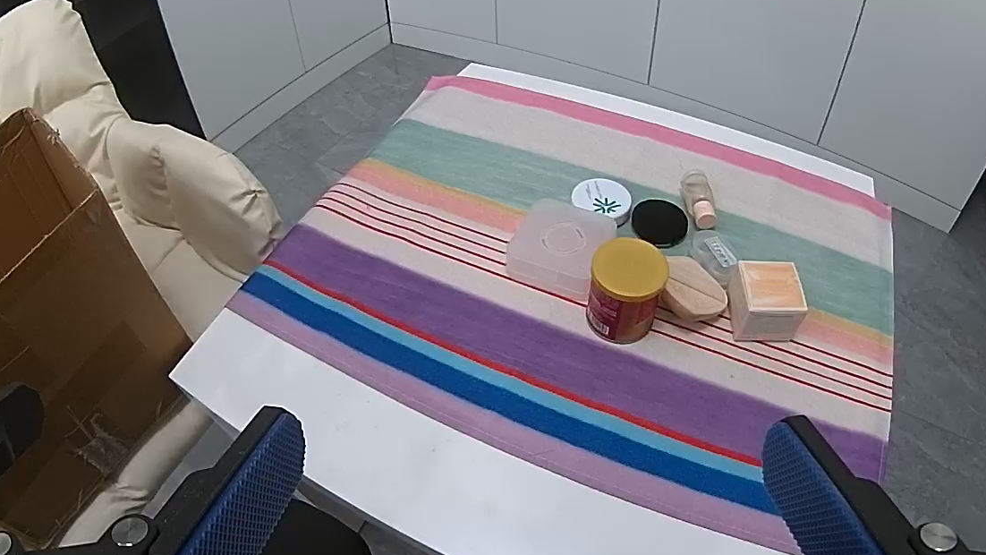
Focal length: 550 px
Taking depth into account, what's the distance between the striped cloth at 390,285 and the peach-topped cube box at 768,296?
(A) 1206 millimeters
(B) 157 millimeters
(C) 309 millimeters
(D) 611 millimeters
(C)
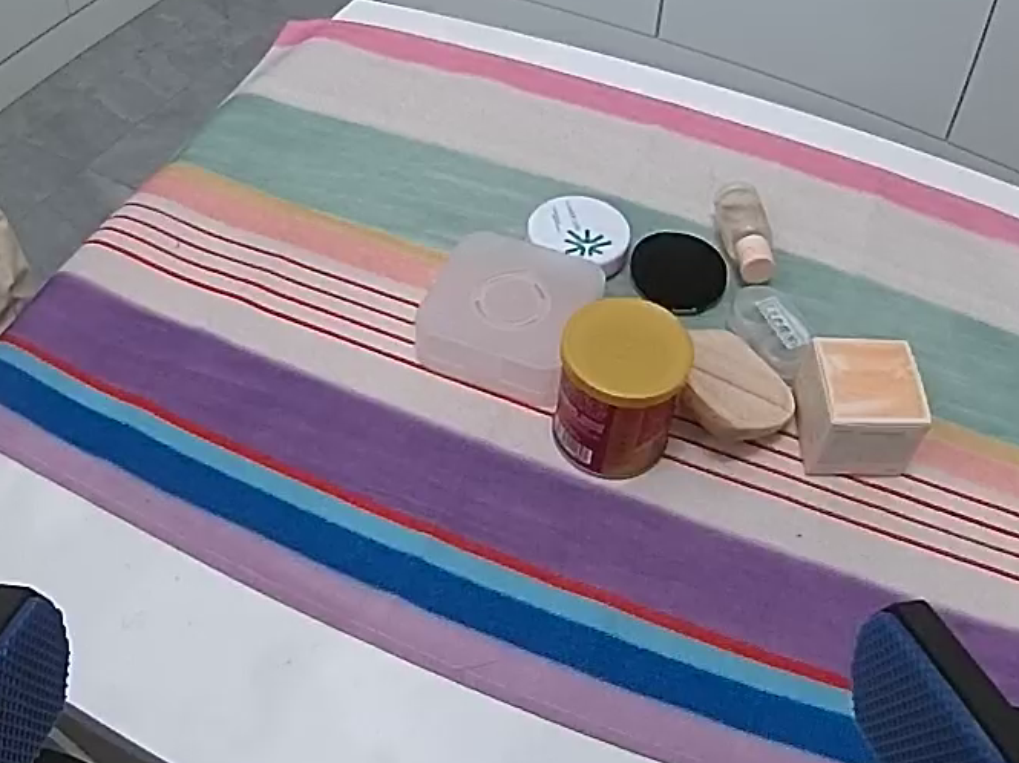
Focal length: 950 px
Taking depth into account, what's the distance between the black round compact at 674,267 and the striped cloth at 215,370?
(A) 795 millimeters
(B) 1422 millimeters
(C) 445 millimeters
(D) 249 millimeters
(D)
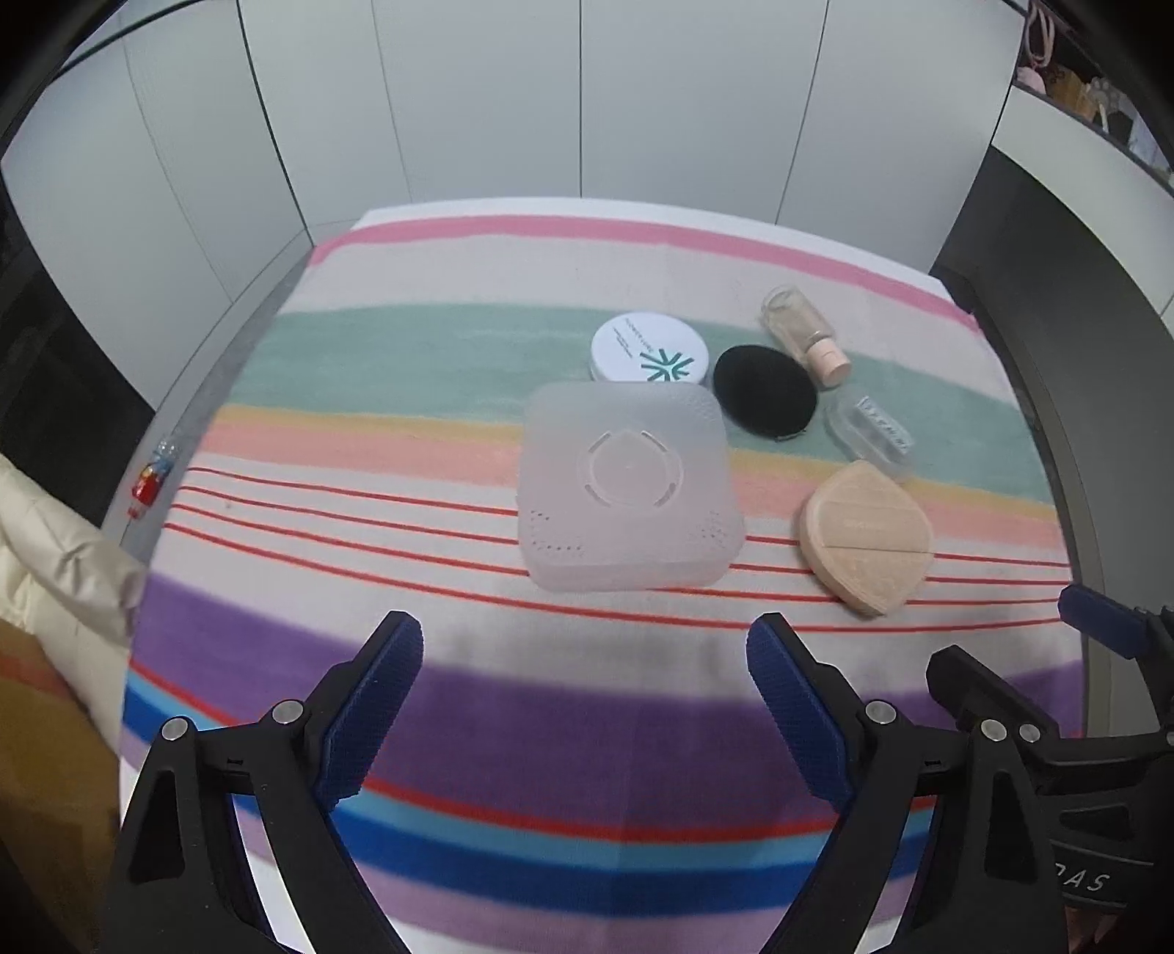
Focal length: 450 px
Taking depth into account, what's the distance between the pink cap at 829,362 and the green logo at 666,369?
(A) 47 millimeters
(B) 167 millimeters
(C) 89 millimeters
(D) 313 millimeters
(C)
